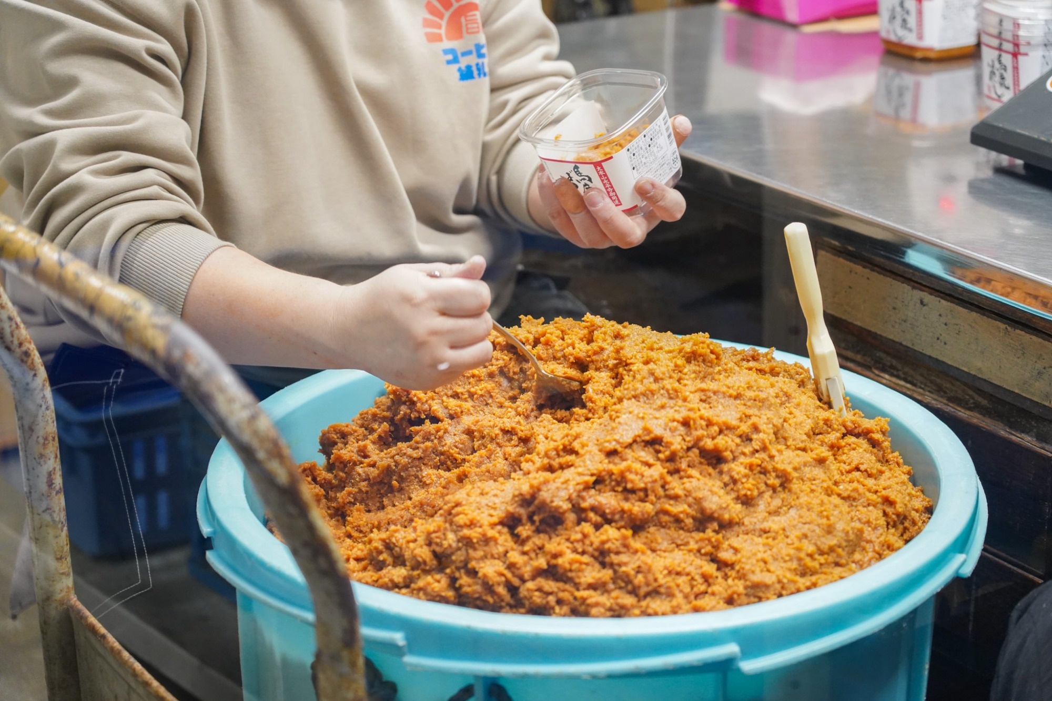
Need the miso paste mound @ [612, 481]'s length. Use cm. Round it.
Approximately 43 centimeters.
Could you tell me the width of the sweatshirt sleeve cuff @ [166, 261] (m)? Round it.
It measures about 0.07 meters.
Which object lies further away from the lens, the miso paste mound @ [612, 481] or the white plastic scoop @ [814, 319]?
I think the white plastic scoop.
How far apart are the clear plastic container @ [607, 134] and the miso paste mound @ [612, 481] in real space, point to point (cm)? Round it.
Roughly 36 centimeters.
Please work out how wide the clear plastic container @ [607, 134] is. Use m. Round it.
roughly 0.13 meters
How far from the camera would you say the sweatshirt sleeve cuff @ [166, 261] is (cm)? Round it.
Maybe 107 centimeters.
